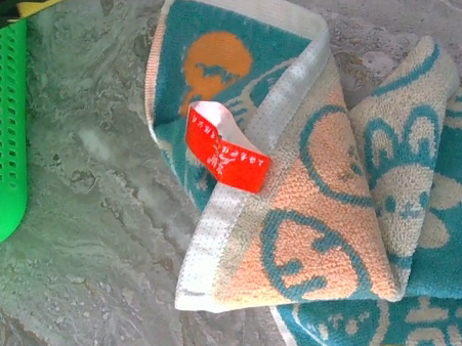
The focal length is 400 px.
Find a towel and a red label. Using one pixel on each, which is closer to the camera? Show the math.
Towel: pixel (414, 190), depth: about 17.9 cm
Red label: pixel (239, 167), depth: about 15.6 cm
Compare the depths: 15.6 < 17.9
Closer: red label
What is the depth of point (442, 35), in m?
0.200
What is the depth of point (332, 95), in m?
0.184
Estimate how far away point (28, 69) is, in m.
0.291
